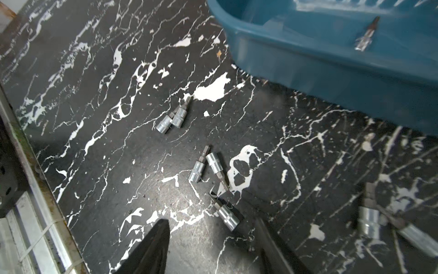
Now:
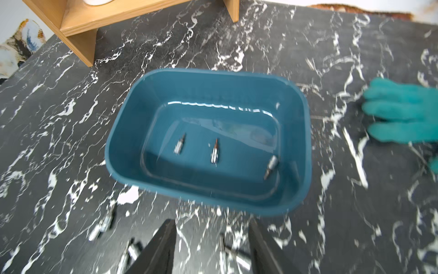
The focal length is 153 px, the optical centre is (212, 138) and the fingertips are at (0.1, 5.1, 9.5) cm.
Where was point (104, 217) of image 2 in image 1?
[176, 110]
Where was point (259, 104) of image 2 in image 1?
out of view
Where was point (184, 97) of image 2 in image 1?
out of view
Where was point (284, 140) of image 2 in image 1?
out of view
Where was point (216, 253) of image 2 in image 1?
[352, 205]
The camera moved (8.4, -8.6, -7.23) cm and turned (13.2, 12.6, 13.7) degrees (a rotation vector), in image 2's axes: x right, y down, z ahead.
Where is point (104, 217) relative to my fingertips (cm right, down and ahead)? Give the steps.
In image 1: (176, 110)
Lens distortion: small, but non-square pixels can throw off triangulation
Depth by eye: about 22.6 cm
Right of the camera: about -15.9 cm
Down from the camera: about 10.9 cm
From the fingertips = (right, down, depth) - fingertips = (-15.9, 10.9, 22.6) - (0.1, 5.1, 9.5) = (-16.0, 5.8, 13.1) cm
Between the fingers? no
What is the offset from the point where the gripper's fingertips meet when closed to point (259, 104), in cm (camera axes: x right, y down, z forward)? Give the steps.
In image 1: out of view, so can't triangulate
Depth by eye: about 24.8 cm
Right of the camera: about 7.7 cm
Down from the camera: about -5.2 cm
From the fingertips = (right, down, depth) - fingertips = (7.7, -5.2, 24.8) - (0.1, 5.1, 9.5) = (7.6, -10.3, 15.3) cm
Between the fingers? no
